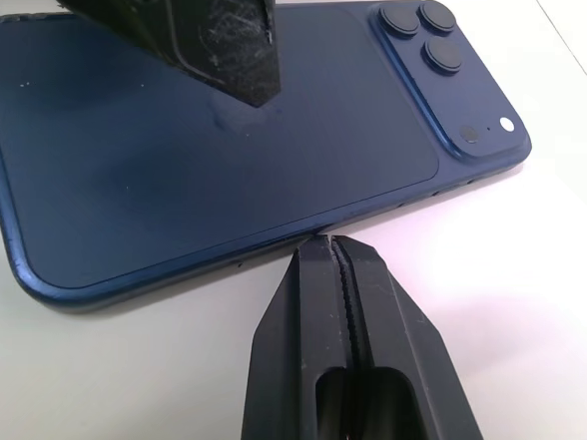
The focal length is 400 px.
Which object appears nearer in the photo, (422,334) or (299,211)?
(422,334)

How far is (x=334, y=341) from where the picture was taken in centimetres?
5.9

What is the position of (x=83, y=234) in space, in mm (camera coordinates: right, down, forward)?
(-43, 3, 80)

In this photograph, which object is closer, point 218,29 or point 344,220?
point 218,29

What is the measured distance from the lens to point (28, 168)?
8.2cm

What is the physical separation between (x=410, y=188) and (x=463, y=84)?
0.180 feet

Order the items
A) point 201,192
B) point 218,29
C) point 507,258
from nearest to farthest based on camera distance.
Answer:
point 218,29 → point 201,192 → point 507,258

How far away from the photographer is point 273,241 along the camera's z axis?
9.1cm

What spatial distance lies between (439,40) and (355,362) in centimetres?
12.7

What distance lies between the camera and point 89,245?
8.1cm

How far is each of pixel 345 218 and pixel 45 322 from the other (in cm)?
7.3

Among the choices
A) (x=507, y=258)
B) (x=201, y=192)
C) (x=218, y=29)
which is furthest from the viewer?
(x=507, y=258)

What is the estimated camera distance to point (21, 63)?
9.0 centimetres

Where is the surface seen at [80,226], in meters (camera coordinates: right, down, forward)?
(-0.043, 0.001, 0.079)

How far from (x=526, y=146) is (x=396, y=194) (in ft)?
0.196

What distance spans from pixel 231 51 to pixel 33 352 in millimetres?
74

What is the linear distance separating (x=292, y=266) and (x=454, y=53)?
0.363 ft

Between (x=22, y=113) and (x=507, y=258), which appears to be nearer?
(x=22, y=113)

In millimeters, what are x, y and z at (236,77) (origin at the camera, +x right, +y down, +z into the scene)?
(-11, -27, 74)

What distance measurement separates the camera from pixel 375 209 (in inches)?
4.17

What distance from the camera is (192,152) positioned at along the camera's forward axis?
93 mm

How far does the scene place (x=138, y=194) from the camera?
0.085m

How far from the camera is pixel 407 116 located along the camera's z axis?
12.3 centimetres
